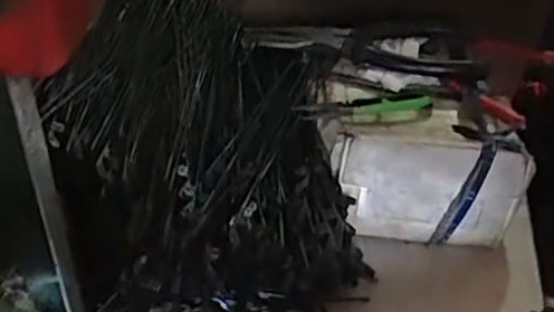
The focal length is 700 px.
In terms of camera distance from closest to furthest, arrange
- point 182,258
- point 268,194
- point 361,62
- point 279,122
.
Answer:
point 182,258 → point 268,194 → point 279,122 → point 361,62

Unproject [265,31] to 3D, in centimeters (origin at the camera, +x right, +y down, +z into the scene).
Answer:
(-0.9, -9.3, 52.4)

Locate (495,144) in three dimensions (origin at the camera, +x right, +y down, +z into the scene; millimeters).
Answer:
(134, -7, 436)

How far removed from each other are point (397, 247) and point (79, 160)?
21.3 centimetres

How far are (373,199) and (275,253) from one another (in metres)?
0.09

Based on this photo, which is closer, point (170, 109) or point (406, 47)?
point (170, 109)

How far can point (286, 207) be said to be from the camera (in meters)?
0.41

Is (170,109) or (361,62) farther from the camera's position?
(361,62)

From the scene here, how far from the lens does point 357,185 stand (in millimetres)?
439

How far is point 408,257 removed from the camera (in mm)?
462

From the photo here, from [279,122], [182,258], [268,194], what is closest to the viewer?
[182,258]

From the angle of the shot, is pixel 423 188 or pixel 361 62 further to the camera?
pixel 361 62

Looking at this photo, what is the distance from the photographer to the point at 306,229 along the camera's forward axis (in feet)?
1.29

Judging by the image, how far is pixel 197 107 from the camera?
457 millimetres

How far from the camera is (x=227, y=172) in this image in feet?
1.39

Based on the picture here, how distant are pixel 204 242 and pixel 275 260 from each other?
0.131 feet

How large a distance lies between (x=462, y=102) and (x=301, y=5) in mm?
154

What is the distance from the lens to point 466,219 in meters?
0.46

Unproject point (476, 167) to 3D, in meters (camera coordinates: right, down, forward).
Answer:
(0.122, 0.007, 0.436)

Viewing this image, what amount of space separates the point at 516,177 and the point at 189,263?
21.1cm

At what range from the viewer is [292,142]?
17.79 inches

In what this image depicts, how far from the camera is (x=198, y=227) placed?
0.39 meters

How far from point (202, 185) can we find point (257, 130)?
6.7 centimetres
